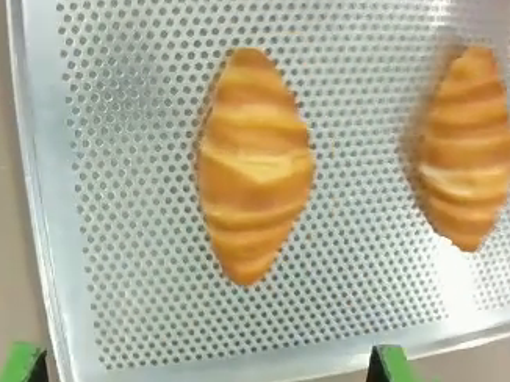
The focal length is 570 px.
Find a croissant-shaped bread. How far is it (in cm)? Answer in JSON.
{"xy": [254, 157], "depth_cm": 31.3}
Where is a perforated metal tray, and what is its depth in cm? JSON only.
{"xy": [124, 28], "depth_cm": 32.8}
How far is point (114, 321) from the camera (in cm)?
38.0
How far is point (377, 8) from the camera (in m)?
0.35
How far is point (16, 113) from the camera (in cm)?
32.0
